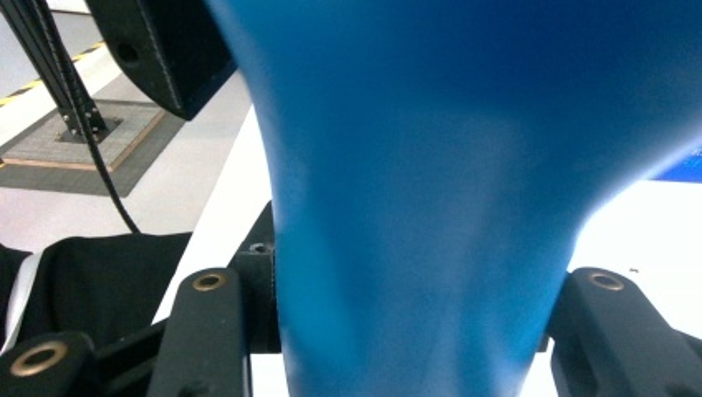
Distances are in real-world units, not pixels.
point x=600, y=227 / point x=661, y=212 distance: 5.1 cm
viewer distance to point x=37, y=136: 133.8 cm
measured depth of point x=42, y=139: 132.1 cm
